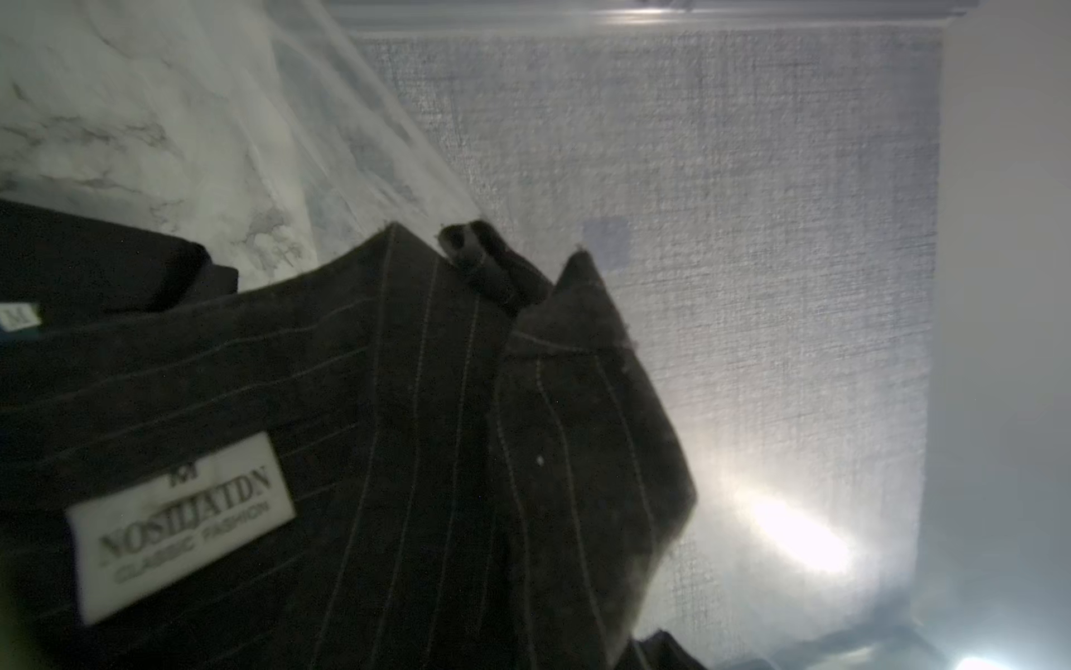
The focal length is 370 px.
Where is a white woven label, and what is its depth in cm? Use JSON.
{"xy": [179, 522], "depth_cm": 6.9}
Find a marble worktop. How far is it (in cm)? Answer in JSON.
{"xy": [117, 115], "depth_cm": 17.2}
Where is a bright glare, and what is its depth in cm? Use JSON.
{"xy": [794, 532], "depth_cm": 65.3}
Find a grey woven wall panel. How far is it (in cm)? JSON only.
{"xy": [753, 231], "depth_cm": 55.5}
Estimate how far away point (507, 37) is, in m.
0.46
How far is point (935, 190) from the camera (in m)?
0.59
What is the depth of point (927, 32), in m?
0.55
